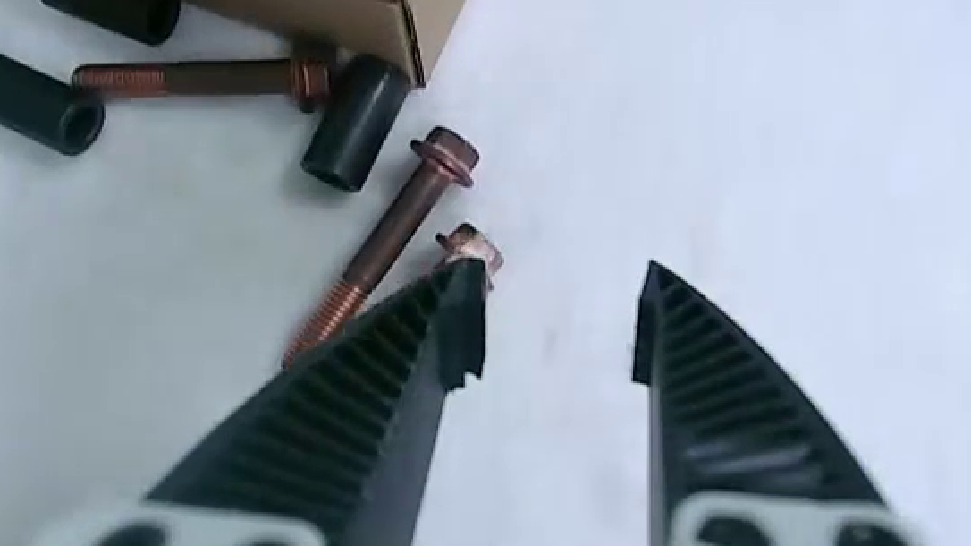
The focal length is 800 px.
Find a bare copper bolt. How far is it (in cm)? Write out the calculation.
Location: (299, 77)
Edges: (74, 85), (328, 85)
Size in the image = 328 - 74 = 254 px
Actual size ≈ 7.1 cm
Depth = focal length · actual size / size in the image = 800 · 7.1 / 254 = 22.4 cm
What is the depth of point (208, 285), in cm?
21.3
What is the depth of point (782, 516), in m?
0.08
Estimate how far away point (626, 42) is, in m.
0.24
